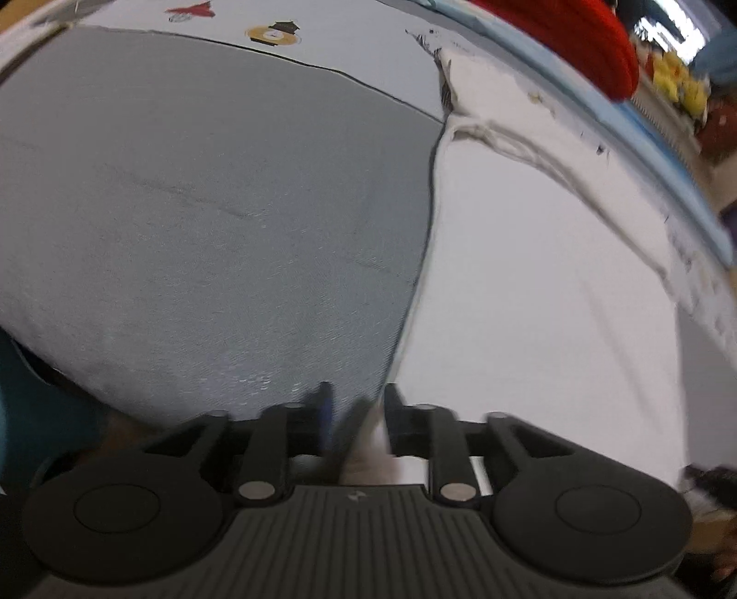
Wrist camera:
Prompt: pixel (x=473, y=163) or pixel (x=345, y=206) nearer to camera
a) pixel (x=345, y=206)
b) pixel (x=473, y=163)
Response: a

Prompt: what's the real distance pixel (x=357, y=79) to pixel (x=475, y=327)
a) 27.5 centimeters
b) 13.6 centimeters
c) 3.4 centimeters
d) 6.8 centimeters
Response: a

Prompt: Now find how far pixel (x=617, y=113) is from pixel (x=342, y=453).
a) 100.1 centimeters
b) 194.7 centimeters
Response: a

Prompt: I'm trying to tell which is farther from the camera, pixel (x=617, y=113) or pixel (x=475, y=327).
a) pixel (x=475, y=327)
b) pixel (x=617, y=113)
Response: b

